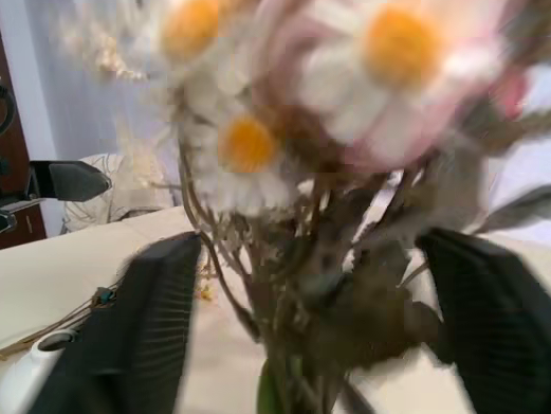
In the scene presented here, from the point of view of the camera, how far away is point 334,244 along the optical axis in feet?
0.335

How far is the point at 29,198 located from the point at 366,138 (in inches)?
10.27

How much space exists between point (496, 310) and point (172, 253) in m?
0.062

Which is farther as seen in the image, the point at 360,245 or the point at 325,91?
the point at 360,245

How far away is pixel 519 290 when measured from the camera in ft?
0.222

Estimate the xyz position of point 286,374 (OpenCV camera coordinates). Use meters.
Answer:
(0.003, 0.046, 0.113)

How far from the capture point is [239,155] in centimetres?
9.9

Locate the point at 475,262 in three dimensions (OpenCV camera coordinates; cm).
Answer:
(3.8, 1.0, 7.7)

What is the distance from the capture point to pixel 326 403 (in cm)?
12.0

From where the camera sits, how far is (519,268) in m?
0.073

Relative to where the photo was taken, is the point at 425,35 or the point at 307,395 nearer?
the point at 425,35

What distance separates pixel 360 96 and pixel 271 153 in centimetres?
3.0

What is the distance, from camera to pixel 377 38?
2.62 inches

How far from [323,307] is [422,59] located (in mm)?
66

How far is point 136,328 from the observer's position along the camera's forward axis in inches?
2.47

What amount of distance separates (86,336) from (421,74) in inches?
2.63

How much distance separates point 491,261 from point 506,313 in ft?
0.041

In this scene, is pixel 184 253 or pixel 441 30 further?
pixel 184 253

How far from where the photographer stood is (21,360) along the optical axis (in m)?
0.253

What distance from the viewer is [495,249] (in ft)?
0.264

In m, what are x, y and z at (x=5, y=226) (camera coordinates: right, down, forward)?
(-0.143, 0.010, 0.218)
